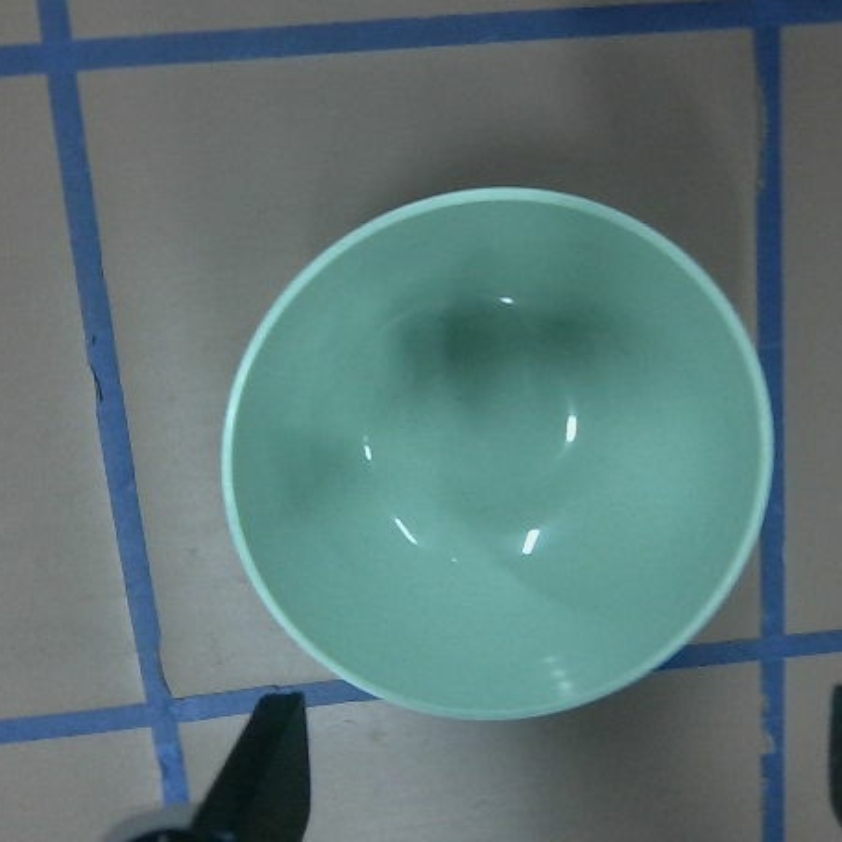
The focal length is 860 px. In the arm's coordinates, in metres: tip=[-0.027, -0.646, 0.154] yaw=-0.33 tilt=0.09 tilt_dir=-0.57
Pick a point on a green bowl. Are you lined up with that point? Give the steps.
Green bowl: pixel (497, 431)
Where the gripper would land: (498, 505)
Offset right in the image ≈ 0.000 m
Offset up in the image ≈ 0.028 m
Image right, in the arm's axes = (cos(yaw), sin(yaw)) = (cos(-0.33), sin(-0.33)) = (0.946, -0.324)
Image up, in the arm's axes = (-sin(yaw), cos(yaw)) = (0.324, 0.946)
Move = offset right * image right + offset up * image up = 0.000 * (0.946, -0.324) + 0.028 * (0.324, 0.946) = (0.009, 0.026) m
Goal = tip + move = (-0.027, -0.646) + (0.009, 0.026) = (-0.018, -0.620) m
Length of the move = sqrt(0.009^2 + 0.026^2) = 0.028 m
Lined up (within 0.02 m)? 0.028 >= 0.02, so no
